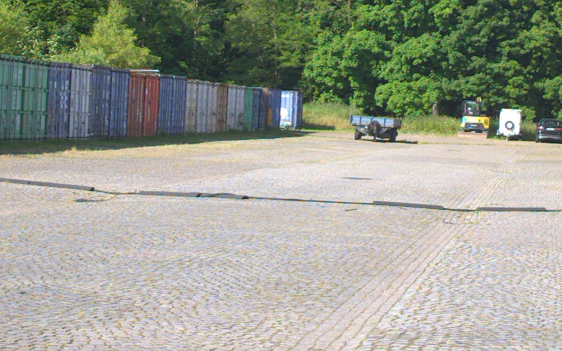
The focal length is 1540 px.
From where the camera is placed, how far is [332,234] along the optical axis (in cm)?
1938

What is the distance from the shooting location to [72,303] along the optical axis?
448 inches

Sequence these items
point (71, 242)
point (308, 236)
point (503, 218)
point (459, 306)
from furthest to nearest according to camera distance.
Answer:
point (503, 218) → point (308, 236) → point (71, 242) → point (459, 306)

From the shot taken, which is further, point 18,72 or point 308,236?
point 18,72

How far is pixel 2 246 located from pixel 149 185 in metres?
13.7

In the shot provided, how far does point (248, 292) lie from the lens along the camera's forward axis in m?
12.8

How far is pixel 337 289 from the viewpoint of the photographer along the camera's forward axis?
527 inches

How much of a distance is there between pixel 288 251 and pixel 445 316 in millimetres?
4765

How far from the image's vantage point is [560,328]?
11.4 m

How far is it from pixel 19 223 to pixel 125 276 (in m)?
5.96

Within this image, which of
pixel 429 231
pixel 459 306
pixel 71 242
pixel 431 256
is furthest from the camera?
pixel 429 231

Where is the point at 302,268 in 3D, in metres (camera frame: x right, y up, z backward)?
(0.21, -0.89, -15.00)

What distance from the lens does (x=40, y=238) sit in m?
16.6

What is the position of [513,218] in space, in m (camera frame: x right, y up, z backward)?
(3.74, -0.69, -24.82)

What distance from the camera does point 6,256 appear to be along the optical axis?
14.6 m

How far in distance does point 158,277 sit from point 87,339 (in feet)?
12.0

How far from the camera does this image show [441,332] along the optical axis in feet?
36.1

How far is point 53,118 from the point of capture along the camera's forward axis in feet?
157

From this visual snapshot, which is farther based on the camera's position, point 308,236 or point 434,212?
point 434,212

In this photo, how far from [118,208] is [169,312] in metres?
11.2

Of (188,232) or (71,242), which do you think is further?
(188,232)

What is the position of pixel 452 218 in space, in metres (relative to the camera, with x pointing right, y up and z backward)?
(2.75, -0.69, -24.67)

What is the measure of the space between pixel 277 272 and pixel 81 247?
237 centimetres
